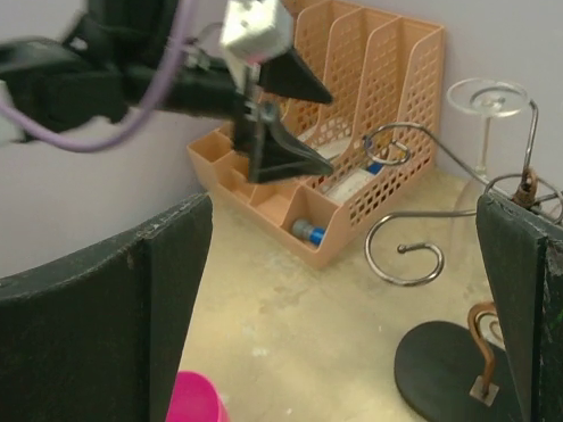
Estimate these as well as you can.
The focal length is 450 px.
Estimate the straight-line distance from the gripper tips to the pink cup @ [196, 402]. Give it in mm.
The pink cup @ [196, 402] is located 371 mm from the end effector's fingertips.
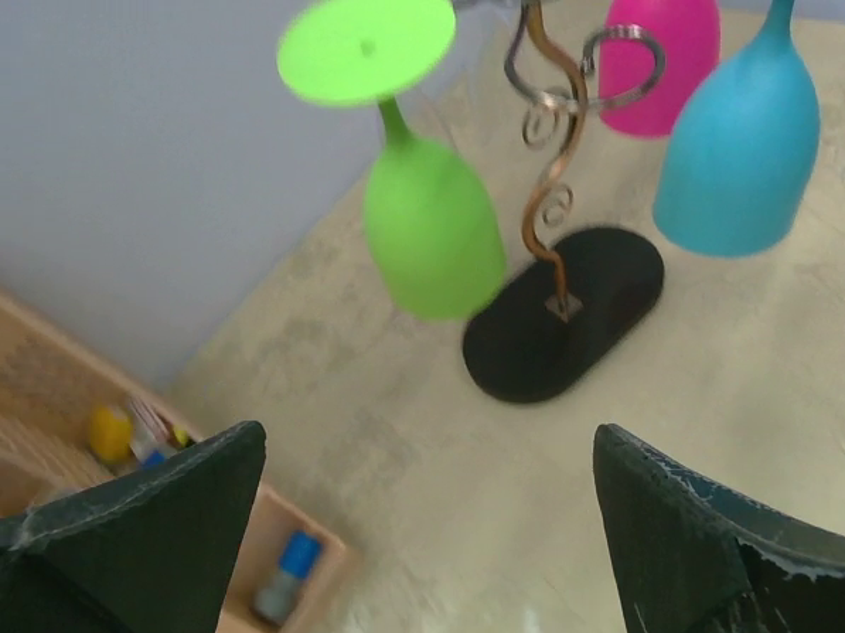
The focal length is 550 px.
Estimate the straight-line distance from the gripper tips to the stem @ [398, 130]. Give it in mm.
The stem @ [398, 130] is located 176 mm from the end effector's fingertips.
